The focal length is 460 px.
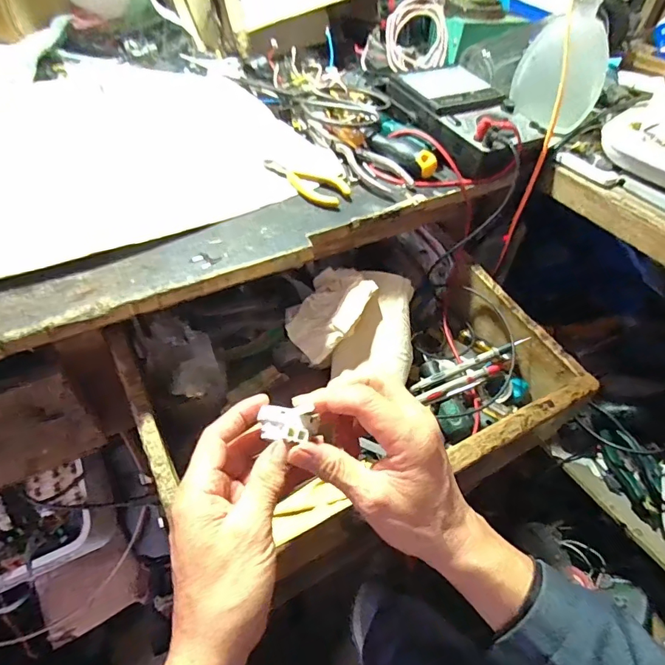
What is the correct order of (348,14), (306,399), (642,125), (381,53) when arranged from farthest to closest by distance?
(348,14) > (381,53) > (642,125) > (306,399)

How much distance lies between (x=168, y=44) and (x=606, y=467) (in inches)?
34.59

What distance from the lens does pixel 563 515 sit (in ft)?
2.689

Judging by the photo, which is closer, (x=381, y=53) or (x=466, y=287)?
(x=466, y=287)

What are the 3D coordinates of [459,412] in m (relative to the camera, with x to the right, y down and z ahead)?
(0.131, 0.082, 0.471)

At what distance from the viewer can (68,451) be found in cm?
45.8

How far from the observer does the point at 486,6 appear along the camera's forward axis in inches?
23.01

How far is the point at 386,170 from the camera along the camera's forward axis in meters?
0.485

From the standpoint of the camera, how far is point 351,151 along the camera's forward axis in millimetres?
486

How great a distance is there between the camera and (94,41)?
2.026ft

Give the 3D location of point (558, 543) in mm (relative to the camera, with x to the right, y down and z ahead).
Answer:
(380, 354, 768)

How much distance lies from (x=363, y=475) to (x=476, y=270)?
314 mm

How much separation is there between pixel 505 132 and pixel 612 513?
1.781 feet

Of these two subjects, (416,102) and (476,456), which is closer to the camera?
(476,456)

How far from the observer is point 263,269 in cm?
39.5

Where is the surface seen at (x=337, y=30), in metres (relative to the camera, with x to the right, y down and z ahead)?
(0.008, -0.454, 0.688)

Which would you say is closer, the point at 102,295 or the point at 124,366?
the point at 102,295

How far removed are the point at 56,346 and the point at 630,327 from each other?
31.27 inches

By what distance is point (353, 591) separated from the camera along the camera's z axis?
34.84 inches

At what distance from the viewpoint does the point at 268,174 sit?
0.464m

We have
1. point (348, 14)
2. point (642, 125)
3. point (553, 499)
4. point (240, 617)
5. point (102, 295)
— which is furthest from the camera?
point (553, 499)

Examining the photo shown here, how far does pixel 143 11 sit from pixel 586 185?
0.604 m

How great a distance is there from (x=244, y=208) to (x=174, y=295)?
0.397ft
